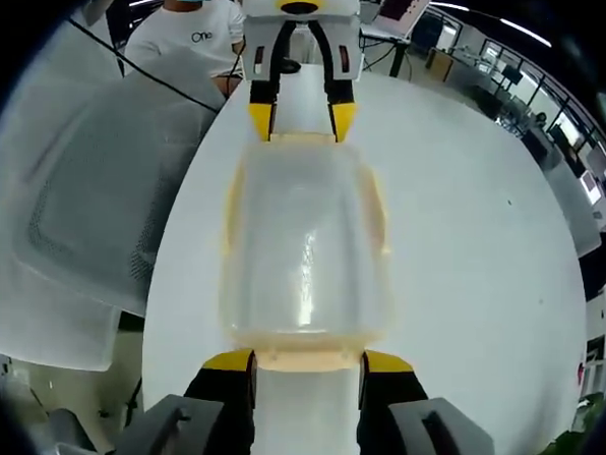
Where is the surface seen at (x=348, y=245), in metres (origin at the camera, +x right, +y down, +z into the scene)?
(0.045, 0.018, 0.211)

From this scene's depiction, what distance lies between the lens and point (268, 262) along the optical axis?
197 mm

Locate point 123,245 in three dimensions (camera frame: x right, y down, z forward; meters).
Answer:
(-0.200, 0.014, 0.177)

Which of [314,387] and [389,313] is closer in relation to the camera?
[314,387]

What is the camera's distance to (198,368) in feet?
0.487

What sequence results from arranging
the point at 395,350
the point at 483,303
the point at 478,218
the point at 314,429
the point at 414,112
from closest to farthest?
the point at 314,429, the point at 395,350, the point at 483,303, the point at 478,218, the point at 414,112

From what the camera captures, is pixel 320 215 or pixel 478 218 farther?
pixel 478 218

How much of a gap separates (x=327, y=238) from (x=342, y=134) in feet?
0.338

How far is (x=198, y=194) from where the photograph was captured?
24.5 cm

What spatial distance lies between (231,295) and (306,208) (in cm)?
11.5

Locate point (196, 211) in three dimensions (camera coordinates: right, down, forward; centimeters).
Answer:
(-12.6, -2.1, 23.3)

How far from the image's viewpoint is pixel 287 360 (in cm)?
10.4

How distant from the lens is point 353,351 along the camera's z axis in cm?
10.3

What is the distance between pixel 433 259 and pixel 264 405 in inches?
9.24

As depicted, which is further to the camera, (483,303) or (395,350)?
(483,303)

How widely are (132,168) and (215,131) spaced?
0.503ft

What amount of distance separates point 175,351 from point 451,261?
322 millimetres

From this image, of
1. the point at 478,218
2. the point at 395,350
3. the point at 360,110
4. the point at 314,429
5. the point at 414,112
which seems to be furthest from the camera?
the point at 414,112

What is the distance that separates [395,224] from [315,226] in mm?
97

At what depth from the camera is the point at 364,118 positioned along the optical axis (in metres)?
0.351

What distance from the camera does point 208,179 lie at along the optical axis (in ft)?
0.846

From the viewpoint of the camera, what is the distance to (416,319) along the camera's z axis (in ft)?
0.592

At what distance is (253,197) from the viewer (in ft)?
0.729
